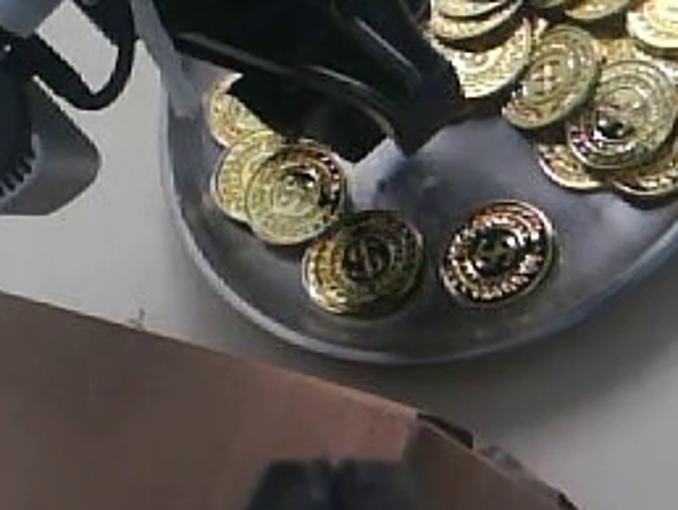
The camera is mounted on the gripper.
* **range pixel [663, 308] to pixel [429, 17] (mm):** 123
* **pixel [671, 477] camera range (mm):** 329
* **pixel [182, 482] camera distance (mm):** 267
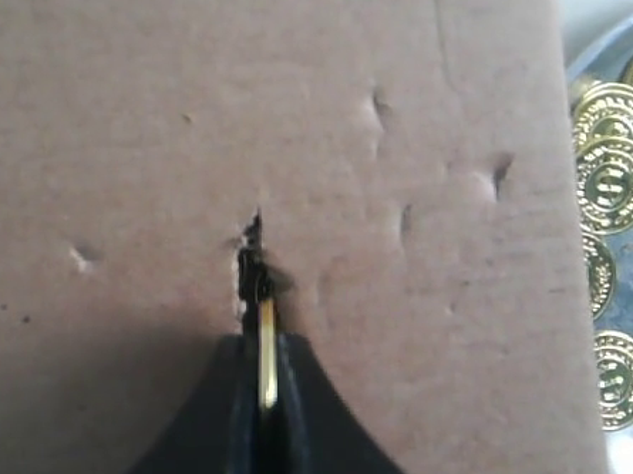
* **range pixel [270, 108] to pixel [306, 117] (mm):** 7
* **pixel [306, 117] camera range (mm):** 130
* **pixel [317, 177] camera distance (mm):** 131
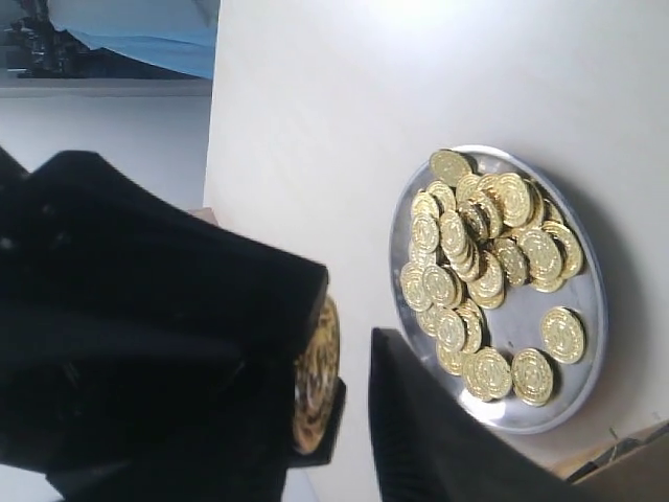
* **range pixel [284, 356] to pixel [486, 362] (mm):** 305
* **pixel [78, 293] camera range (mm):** 104
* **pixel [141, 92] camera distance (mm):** 1792
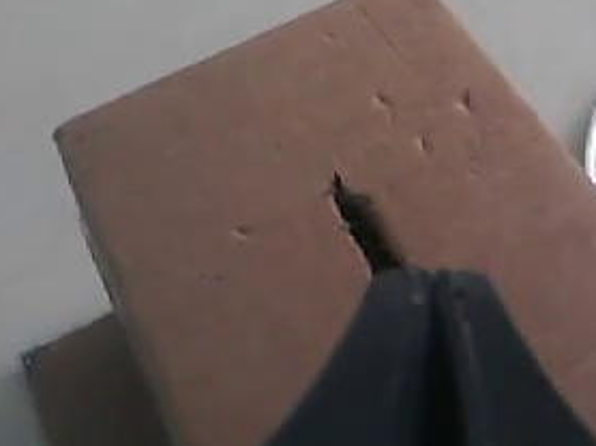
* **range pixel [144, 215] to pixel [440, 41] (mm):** 107
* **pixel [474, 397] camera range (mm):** 90
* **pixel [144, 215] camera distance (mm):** 322
